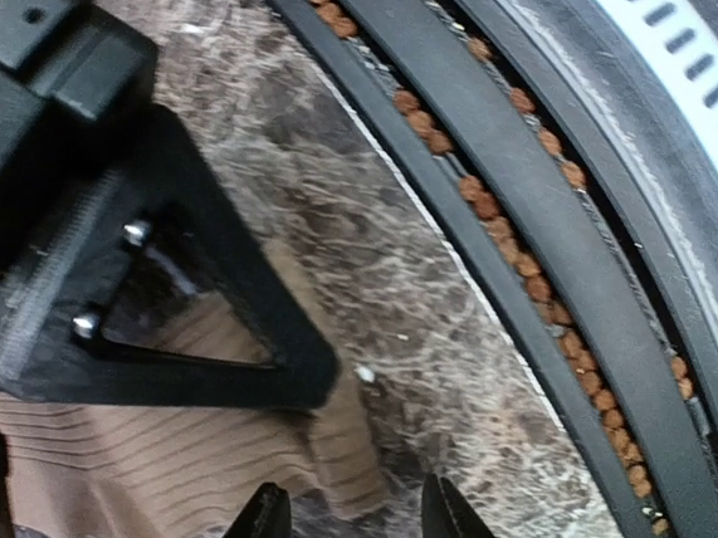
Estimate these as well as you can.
The gap from the gripper tips to the black rail at pixel <521, 219> is around 8.7 cm.
